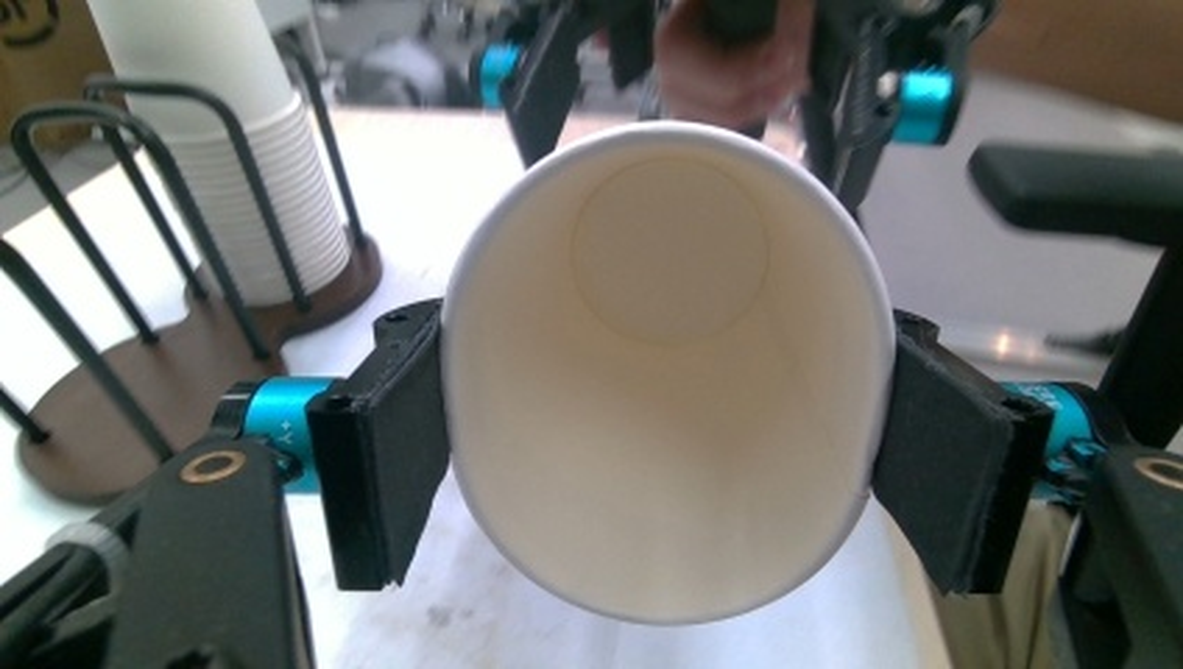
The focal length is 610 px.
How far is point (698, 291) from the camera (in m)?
0.143
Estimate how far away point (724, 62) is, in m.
0.204
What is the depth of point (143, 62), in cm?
25.3
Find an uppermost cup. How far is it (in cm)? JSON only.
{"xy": [191, 43], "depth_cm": 25.3}
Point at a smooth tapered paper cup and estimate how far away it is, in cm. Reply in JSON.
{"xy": [671, 333], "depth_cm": 15.0}
